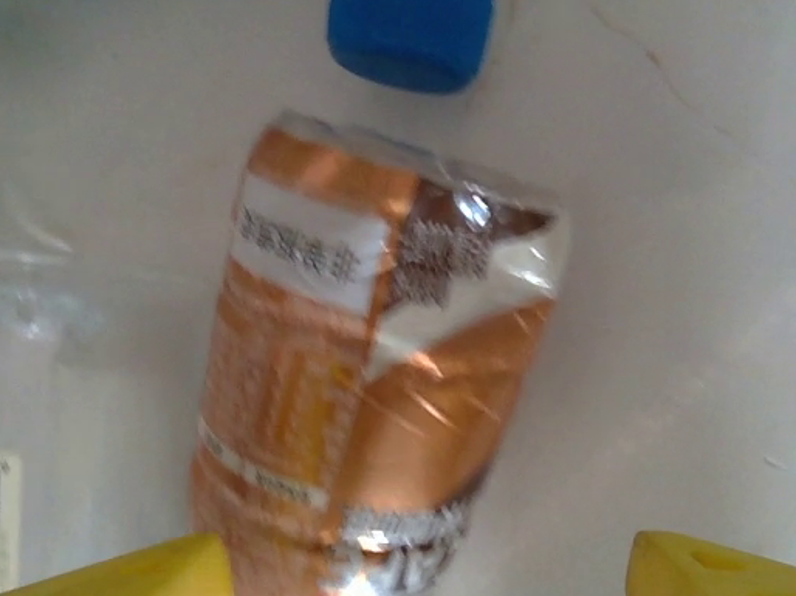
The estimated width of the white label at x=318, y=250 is 13 millimetres.
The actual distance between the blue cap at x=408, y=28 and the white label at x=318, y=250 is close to 46 millimetres.
